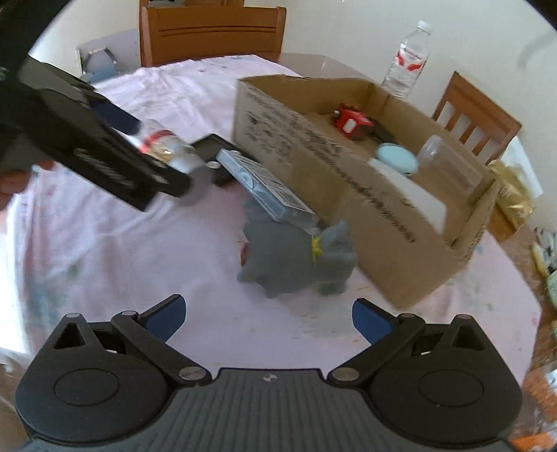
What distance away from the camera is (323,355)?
160 millimetres

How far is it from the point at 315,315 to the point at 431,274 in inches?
3.36

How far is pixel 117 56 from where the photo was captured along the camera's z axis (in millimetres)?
1103

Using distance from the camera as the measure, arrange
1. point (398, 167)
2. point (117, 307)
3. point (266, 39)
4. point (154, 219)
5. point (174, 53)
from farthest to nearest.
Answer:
point (266, 39)
point (174, 53)
point (398, 167)
point (154, 219)
point (117, 307)

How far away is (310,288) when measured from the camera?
0.19 meters

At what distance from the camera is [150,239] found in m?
0.19

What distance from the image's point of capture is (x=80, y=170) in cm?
9.0

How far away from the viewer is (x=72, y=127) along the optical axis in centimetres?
8.0

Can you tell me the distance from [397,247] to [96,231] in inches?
9.04

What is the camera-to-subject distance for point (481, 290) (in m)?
0.22

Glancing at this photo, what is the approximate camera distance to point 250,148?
0.818 feet

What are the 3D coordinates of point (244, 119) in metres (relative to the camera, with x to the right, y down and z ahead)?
(-0.024, -0.117, 0.236)

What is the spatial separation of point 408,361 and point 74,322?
10.6 centimetres

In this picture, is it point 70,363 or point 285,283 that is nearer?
point 70,363

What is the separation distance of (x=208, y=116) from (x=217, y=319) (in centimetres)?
25.3

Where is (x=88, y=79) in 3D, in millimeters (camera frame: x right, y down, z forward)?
(-1044, -922, 1006)

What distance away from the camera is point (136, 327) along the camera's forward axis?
75 millimetres

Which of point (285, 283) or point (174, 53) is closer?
point (285, 283)

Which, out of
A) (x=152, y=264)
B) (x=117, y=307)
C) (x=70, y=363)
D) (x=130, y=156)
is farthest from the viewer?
(x=152, y=264)

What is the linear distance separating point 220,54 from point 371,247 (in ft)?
2.09

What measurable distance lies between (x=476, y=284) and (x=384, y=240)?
0.554ft

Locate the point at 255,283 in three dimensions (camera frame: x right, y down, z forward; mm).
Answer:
(-10, 31, 182)

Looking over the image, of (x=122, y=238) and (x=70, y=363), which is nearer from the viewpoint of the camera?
(x=70, y=363)
